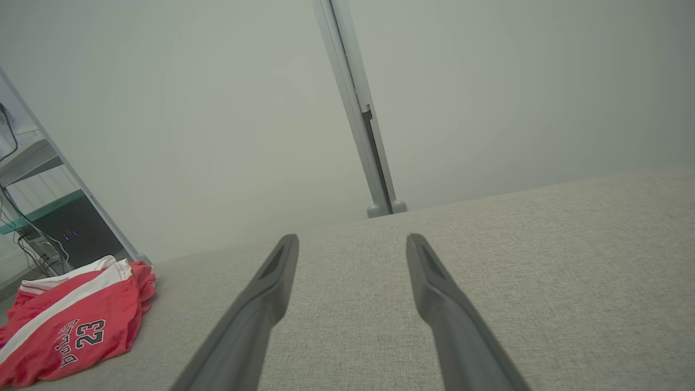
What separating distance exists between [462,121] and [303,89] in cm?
37.9

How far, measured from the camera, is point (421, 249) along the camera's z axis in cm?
9.5

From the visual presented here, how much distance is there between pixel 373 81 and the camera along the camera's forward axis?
1.976 ft

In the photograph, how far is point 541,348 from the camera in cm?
17.8

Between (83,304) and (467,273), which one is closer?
(467,273)

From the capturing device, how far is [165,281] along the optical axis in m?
0.458

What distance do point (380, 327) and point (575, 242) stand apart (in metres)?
0.206

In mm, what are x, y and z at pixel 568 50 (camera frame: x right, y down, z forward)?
(434, -331, 507)

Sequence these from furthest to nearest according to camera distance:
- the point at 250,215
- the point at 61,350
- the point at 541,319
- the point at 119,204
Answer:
the point at 119,204 → the point at 250,215 → the point at 61,350 → the point at 541,319

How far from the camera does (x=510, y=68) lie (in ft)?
1.779

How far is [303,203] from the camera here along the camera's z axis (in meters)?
0.794

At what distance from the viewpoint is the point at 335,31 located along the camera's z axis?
1.878 feet

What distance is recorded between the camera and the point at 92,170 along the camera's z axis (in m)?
0.863

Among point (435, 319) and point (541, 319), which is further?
point (541, 319)

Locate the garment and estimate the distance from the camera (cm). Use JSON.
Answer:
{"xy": [71, 320], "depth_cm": 33.3}

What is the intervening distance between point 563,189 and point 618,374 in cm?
27.3

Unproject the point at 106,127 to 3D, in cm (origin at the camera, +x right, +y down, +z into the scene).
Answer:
(-72.5, -27.0, 77.4)

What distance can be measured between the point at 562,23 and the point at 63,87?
125.6cm
